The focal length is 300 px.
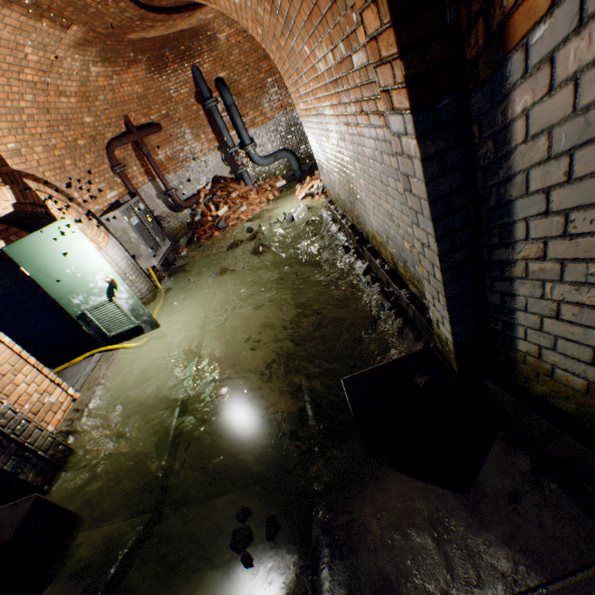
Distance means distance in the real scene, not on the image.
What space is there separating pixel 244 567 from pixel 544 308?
2.37 meters

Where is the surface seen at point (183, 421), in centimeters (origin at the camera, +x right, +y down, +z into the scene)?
(-146, 159, 382)

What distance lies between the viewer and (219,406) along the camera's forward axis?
3.78 m

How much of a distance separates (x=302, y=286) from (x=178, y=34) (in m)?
6.80

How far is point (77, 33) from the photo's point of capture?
4.85 meters

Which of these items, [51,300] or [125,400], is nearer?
[125,400]

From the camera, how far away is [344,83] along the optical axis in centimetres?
234

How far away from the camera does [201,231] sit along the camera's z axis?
8.78m

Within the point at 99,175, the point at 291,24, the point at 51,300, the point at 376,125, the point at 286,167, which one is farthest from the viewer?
the point at 286,167

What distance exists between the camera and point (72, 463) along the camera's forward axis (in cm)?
341

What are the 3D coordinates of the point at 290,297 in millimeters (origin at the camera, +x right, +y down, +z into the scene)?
(-116, 8, 4941)

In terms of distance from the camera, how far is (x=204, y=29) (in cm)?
717

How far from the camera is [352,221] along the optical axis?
4.76 meters

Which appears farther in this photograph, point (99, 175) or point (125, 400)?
point (99, 175)

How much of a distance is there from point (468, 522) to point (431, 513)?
0.70ft

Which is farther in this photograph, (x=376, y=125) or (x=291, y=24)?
(x=291, y=24)

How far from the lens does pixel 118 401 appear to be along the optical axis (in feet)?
13.7

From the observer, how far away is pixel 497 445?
161 cm

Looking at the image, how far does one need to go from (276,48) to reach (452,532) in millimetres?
5574

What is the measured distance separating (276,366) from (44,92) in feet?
19.3

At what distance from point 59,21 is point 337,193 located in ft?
15.8

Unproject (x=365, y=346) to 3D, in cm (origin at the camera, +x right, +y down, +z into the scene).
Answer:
(75, 54, 328)

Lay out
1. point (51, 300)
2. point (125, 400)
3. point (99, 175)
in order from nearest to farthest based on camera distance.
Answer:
point (125, 400) → point (51, 300) → point (99, 175)
